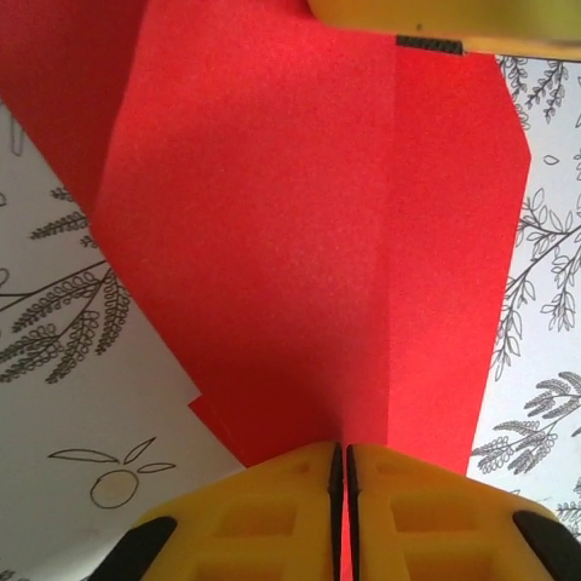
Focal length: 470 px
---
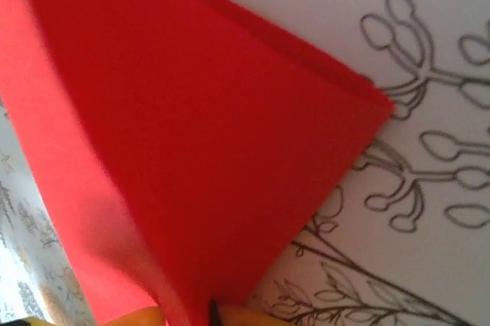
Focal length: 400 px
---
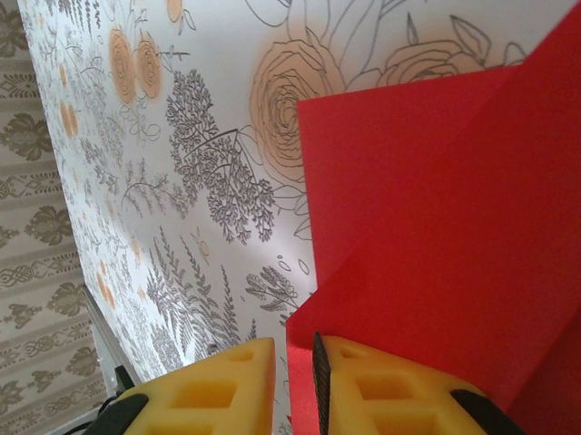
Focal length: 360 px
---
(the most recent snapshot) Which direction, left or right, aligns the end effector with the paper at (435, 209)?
Right

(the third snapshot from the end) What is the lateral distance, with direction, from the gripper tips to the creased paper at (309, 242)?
Left by 0.7cm

